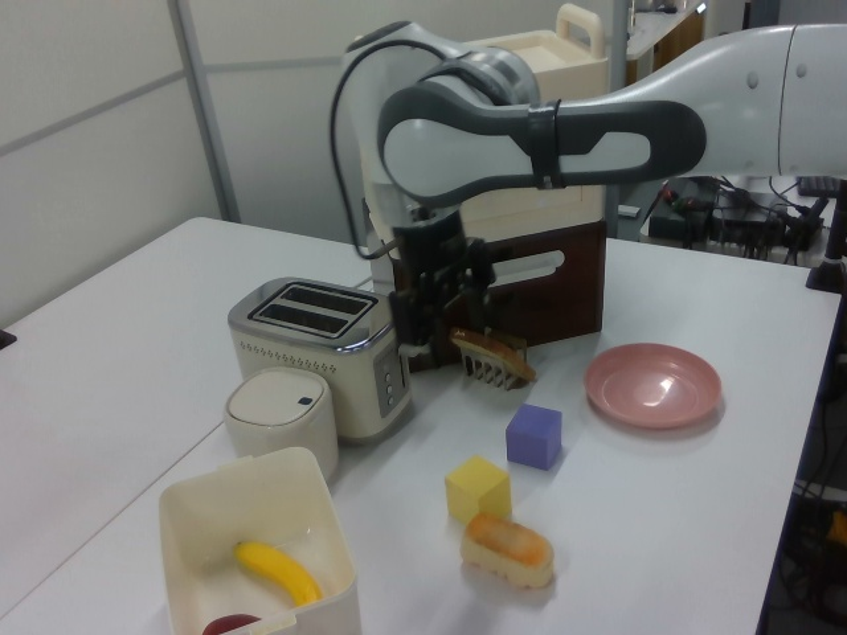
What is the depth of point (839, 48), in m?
0.558
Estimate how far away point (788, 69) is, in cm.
56.8
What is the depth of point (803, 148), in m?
0.579
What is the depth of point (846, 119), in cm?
55.6
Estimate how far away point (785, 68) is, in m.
0.569
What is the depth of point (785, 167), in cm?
60.2
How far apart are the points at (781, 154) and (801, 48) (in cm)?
7.4
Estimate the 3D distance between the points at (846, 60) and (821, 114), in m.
0.038
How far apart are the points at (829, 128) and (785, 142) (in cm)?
2.9
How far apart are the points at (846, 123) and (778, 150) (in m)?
0.047
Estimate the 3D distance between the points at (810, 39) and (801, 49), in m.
0.012
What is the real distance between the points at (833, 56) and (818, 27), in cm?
3.9
